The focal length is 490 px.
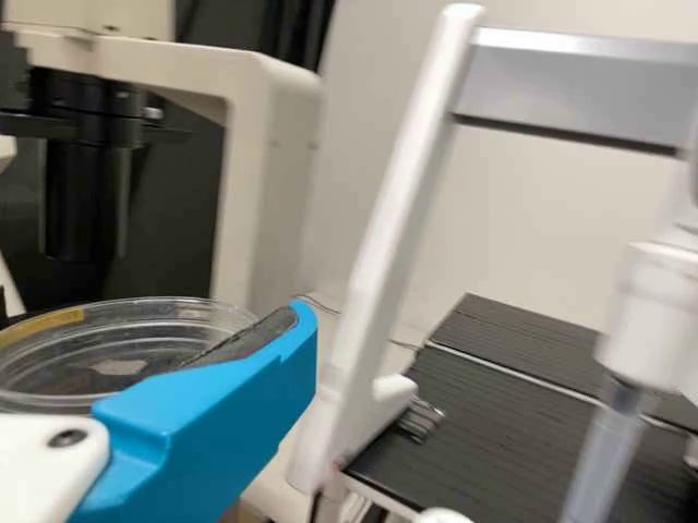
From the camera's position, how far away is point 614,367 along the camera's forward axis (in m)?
0.220

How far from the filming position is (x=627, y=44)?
0.764 ft

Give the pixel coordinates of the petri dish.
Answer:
(109, 342)

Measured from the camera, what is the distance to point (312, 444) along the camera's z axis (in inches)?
11.19

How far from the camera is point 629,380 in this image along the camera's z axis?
0.709ft

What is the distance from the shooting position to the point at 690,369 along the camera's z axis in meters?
0.206

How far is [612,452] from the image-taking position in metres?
0.228

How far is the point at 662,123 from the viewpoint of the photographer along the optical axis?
223 millimetres

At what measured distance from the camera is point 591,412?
43.9 centimetres
